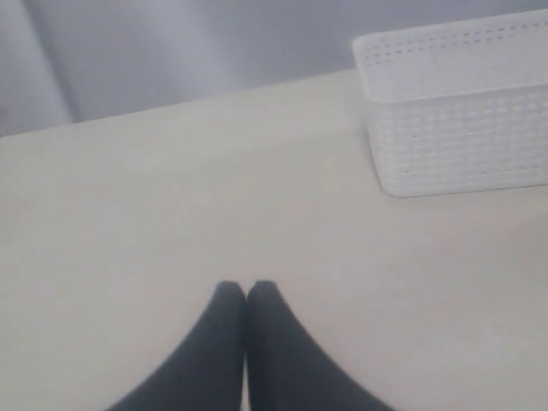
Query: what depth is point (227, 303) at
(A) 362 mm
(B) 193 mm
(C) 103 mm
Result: C
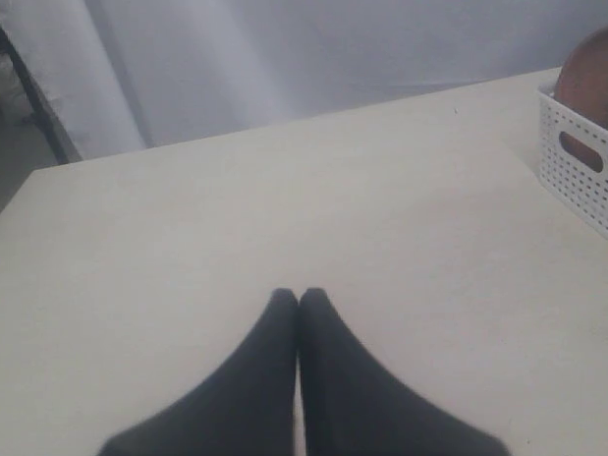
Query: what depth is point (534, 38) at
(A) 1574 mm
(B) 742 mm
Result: B
